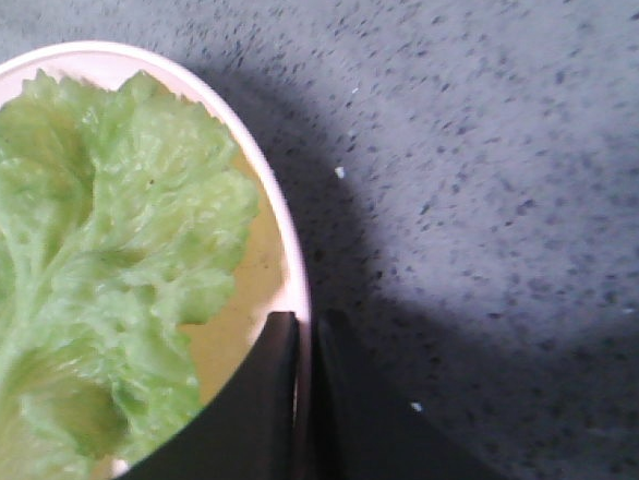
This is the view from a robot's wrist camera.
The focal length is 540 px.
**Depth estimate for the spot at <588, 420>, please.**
approx. 11.0 centimetres

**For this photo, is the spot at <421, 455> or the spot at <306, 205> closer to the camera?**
the spot at <421, 455>

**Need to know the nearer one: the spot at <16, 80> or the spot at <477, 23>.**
the spot at <477, 23>

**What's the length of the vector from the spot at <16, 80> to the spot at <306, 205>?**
approx. 10.9 centimetres

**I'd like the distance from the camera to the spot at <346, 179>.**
approx. 15.5 centimetres

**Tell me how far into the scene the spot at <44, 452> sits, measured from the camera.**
approx. 14.1 centimetres

